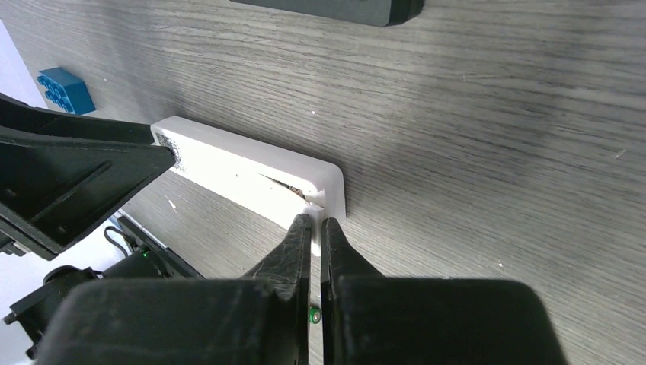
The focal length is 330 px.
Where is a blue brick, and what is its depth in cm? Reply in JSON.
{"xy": [68, 94], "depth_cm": 31.8}
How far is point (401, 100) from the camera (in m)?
0.119
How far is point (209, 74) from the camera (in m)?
0.186
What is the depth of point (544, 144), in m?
0.097
